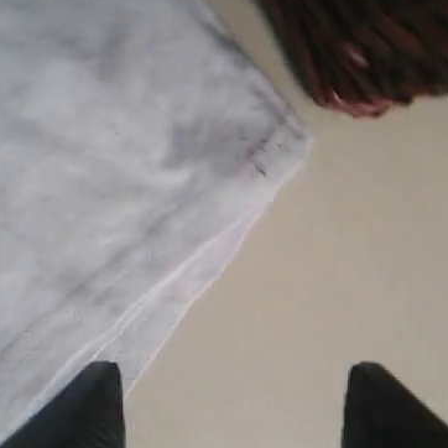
how much do i slide the jaws over and up or down so they're lined up on the basket located at x=378, y=37
Measure in cm. -> 5.9cm to the right; 6.2cm up
What advance is still needed to bring the fingertips level with the basket located at x=378, y=37? Measure in cm. -> 15.9cm
